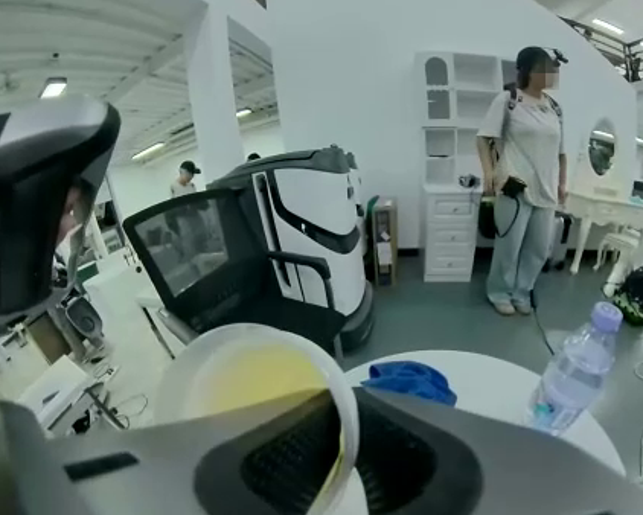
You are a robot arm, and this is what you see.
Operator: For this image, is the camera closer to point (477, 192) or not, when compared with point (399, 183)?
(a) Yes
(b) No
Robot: a
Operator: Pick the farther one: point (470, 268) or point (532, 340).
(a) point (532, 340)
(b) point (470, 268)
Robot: b
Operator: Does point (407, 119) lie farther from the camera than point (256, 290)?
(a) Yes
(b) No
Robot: a
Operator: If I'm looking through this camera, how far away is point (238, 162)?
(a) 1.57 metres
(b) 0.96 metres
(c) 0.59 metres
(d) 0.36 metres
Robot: a
